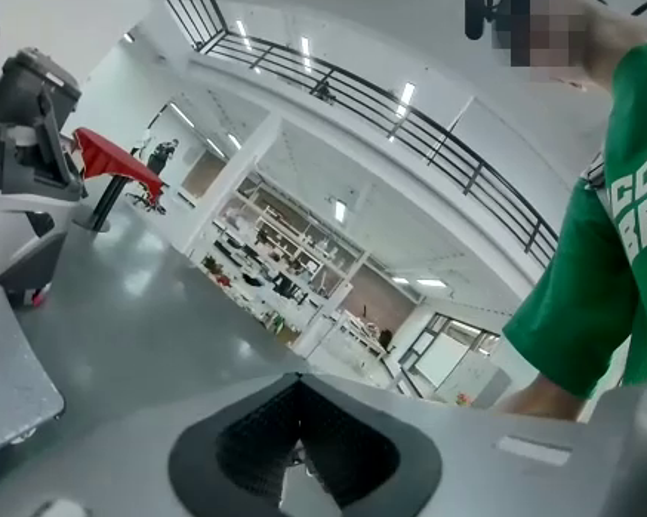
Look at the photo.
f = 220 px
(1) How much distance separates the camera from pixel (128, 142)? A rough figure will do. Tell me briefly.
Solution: The estimated depth of pixel (128, 142) from the camera is 151 inches.
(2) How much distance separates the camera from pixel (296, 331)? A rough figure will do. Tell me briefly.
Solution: The estimated depth of pixel (296, 331) from the camera is 114 inches.
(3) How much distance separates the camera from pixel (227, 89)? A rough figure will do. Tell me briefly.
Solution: The estimated depth of pixel (227, 89) from the camera is 112 inches.
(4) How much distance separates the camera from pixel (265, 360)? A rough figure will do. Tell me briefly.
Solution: The estimated depth of pixel (265, 360) from the camera is 82 inches.
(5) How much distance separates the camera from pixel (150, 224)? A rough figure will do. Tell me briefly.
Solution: The estimated depth of pixel (150, 224) from the camera is 117 inches.
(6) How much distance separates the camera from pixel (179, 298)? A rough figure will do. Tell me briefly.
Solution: The estimated depth of pixel (179, 298) from the camera is 74 inches.
